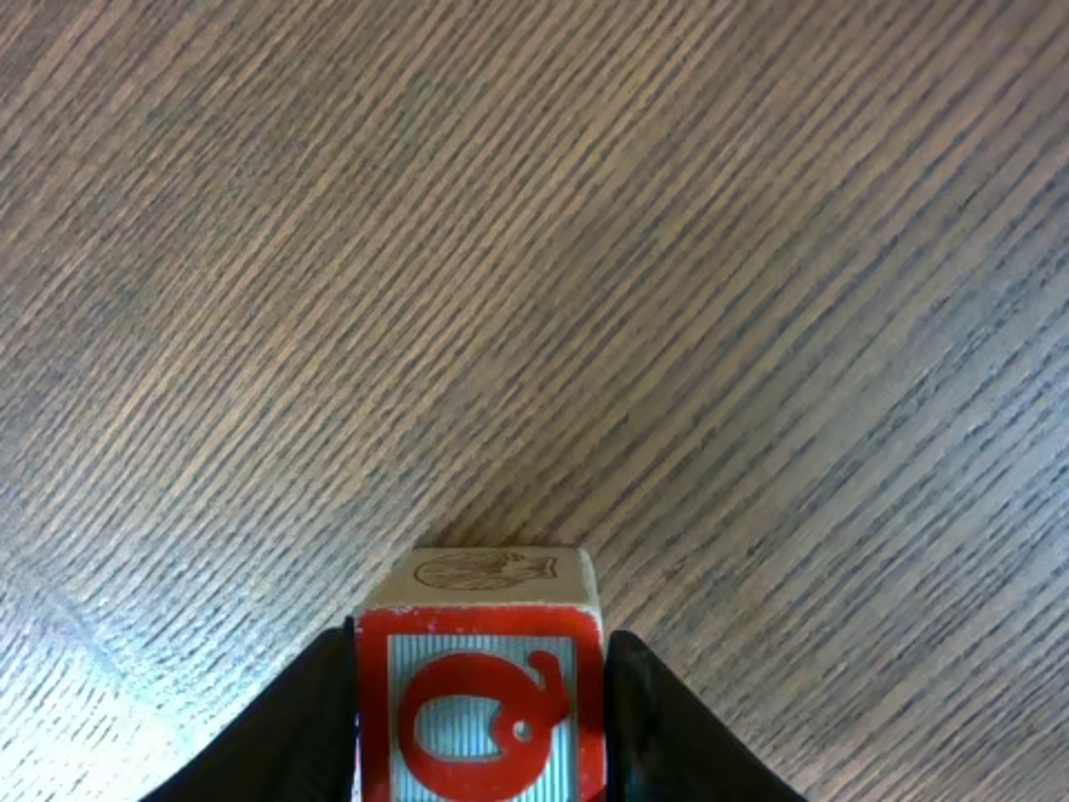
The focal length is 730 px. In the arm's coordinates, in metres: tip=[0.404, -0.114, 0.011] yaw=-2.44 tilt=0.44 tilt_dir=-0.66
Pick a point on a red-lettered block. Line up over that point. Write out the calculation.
Red-lettered block: at (477, 584)
Going straight down, the gripper lands at: (479, 664)
Offset right in the picture ≈ 0.000 m
Offset up in the picture ≈ 0.011 m
Picture right, in the arm's axes = (cos(yaw), sin(yaw)) = (cos(-2.44), sin(-2.44)) = (-0.764, -0.645)
Picture up, in the arm's axes = (-sin(yaw), cos(yaw)) = (0.645, -0.764)
Move = offset right × picture right + offset up × picture up = 0.000 × (-0.764, -0.645) + 0.011 × (0.645, -0.764) = (0.007, -0.008) m
Target = tip + move = (0.404, -0.114) + (0.007, -0.008) = (0.411, -0.122) m
Length of the move = √(0.007² + (-0.008)²) = 0.011 m
Lined up before the move (within 0.02 m)? 0.011 < 0.02, so yes
